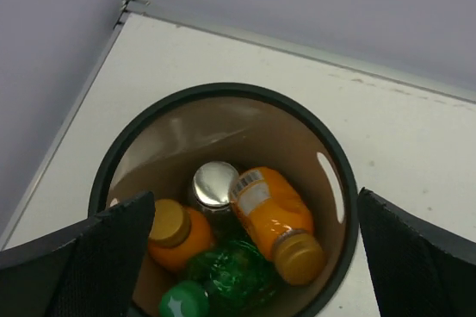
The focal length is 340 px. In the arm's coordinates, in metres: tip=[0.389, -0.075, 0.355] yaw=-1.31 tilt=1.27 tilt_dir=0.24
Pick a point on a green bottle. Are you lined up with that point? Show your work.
Green bottle: pixel (229, 280)
Spot straight below the gripper: (246, 261)
Error right in the image ≈ -0.014 m
Error up in the image ≈ -0.017 m
Image right, in the arm's axes = (cos(yaw), sin(yaw)) = (cos(-1.31), sin(-1.31)) = (0.258, -0.966)
Image up, in the arm's axes = (-sin(yaw), cos(yaw)) = (0.966, 0.258)
Move = error right × image right + error up × image up = -0.014 × (0.258, -0.966) + (-0.017) × (0.966, 0.258) = (-0.020, 0.009) m
New position = tip + move = (0.389, -0.075) + (-0.020, 0.009) = (0.369, -0.066) m
Length of the move = √((-0.020)² + 0.009²) = 0.022 m
Lined up (within 0.02 m)? 0.022 ≥ 0.02, so no
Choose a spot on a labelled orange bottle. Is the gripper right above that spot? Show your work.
Labelled orange bottle: pixel (274, 214)
Spot straight below the gripper: (246, 261)
Error right in the image ≈ 0.023 m
Error up in the image ≈ 0.039 m
Image right, in the arm's axes = (cos(yaw), sin(yaw)) = (cos(-1.31), sin(-1.31)) = (0.258, -0.966)
Image up, in the arm's axes = (-sin(yaw), cos(yaw)) = (0.966, 0.258)
Move = error right × image right + error up × image up = 0.023 × (0.258, -0.966) + 0.039 × (0.966, 0.258) = (0.044, -0.012) m
New position = tip + move = (0.389, -0.075) + (0.044, -0.012) = (0.433, -0.087) m
Length of the move = √(0.044² + (-0.012)²) = 0.046 m
Lined up (within 0.02 m)? 0.046 ≥ 0.02, so no
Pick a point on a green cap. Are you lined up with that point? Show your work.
Green cap: pixel (183, 307)
Spot straight below the gripper: (246, 261)
Error right in the image ≈ -0.042 m
Error up in the image ≈ -0.037 m
Image right, in the arm's axes = (cos(yaw), sin(yaw)) = (cos(-1.31), sin(-1.31)) = (0.258, -0.966)
Image up, in the arm's axes = (-sin(yaw), cos(yaw)) = (0.966, 0.258)
Move = error right × image right + error up × image up = -0.042 × (0.258, -0.966) + (-0.037) × (0.966, 0.258) = (-0.047, 0.031) m
New position = tip + move = (0.389, -0.075) + (-0.047, 0.031) = (0.342, -0.044) m
Length of the move = √((-0.047)² + 0.031²) = 0.056 m
Lined up (within 0.02 m)? 0.056 ≥ 0.02, so no
